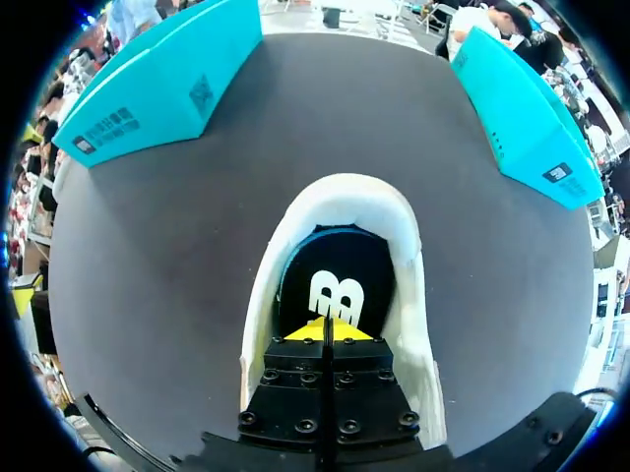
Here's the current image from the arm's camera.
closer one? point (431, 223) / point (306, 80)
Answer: point (431, 223)
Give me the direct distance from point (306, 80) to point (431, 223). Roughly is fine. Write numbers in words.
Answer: twenty-five centimetres
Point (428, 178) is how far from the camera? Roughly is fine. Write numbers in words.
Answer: twenty centimetres
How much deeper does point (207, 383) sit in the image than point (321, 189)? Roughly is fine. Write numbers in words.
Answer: eight centimetres
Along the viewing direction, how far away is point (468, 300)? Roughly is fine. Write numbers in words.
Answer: eighteen centimetres
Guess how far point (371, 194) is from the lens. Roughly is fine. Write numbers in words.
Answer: six centimetres
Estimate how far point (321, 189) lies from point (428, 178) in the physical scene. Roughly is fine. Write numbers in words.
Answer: eighteen centimetres
